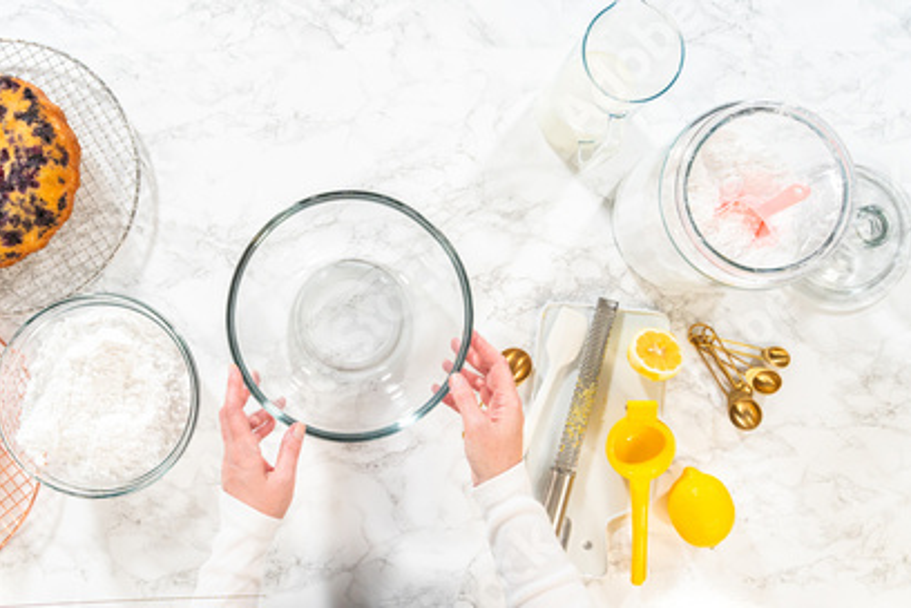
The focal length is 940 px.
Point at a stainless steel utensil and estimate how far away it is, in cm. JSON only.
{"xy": [579, 416], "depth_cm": 108.5}
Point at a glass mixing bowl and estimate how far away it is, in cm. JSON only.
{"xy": [349, 316], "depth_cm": 105.1}
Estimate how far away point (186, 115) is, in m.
1.156
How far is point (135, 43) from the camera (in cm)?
115.8
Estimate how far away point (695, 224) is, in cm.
99.0
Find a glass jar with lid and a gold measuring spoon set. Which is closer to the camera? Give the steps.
Glass jar with lid: at (737, 200), depth ~ 101.0 cm
Gold measuring spoon set: at (740, 372), depth ~ 113.6 cm
Compare the depths: 101.0 < 113.6
Closer: glass jar with lid
